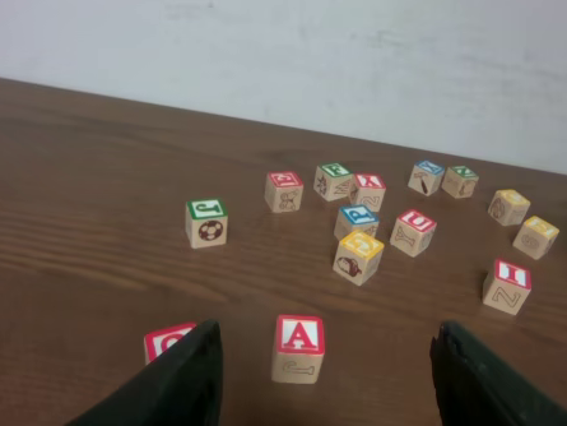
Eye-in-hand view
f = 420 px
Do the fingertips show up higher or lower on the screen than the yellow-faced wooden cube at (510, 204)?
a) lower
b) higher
a
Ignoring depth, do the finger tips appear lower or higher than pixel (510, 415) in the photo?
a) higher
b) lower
a
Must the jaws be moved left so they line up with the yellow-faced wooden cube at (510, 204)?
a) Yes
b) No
b
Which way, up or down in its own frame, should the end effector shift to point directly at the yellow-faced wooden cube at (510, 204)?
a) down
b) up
a
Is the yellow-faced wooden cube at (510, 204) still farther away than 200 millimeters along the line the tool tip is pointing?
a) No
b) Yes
b
